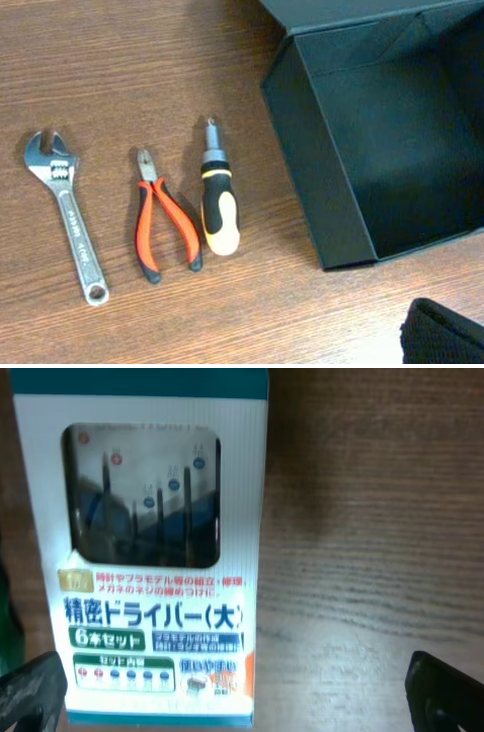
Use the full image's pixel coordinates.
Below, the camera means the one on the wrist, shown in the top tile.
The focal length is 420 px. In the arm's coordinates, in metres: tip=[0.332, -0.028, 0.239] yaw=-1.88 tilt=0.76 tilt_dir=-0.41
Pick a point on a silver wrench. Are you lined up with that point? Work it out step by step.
Silver wrench: at (68, 213)
Where the gripper would land if it went straight down: (159, 311)
Error right in the picture ≈ -0.076 m
Error up in the picture ≈ 0.076 m
Picture right, in the arm's axes = (cos(yaw), sin(yaw)) = (cos(-1.88), sin(-1.88)) = (-0.304, -0.953)
Picture up, in the arm's axes = (-sin(yaw), cos(yaw)) = (0.953, -0.304)
Move = error right × picture right + error up × picture up = -0.076 × (-0.304, -0.953) + 0.076 × (0.953, -0.304) = (0.096, 0.049) m
New position = tip + move = (0.332, -0.028) + (0.096, 0.049) = (0.428, 0.021) m
Length of the move = √(0.096² + 0.049²) = 0.108 m
Lined up (within 0.02 m)? 0.108 ≥ 0.02, so no
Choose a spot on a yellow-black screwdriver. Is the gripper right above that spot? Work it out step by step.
Yellow-black screwdriver: at (218, 189)
Where the gripper would land if it went straight down: (159, 311)
Error right in the picture ≈ 0.043 m
Error up in the picture ≈ 0.095 m
Picture right, in the arm's axes = (cos(yaw), sin(yaw)) = (cos(-1.88), sin(-1.88)) = (-0.304, -0.953)
Picture up, in the arm's axes = (-sin(yaw), cos(yaw)) = (0.953, -0.304)
Move = error right × picture right + error up × picture up = 0.043 × (-0.304, -0.953) + 0.095 × (0.953, -0.304) = (0.077, -0.070) m
New position = tip + move = (0.332, -0.028) + (0.077, -0.070) = (0.409, -0.098) m
Length of the move = √(0.077² + (-0.070)²) = 0.104 m
Lined up (within 0.02 m)? 0.104 ≥ 0.02, so no
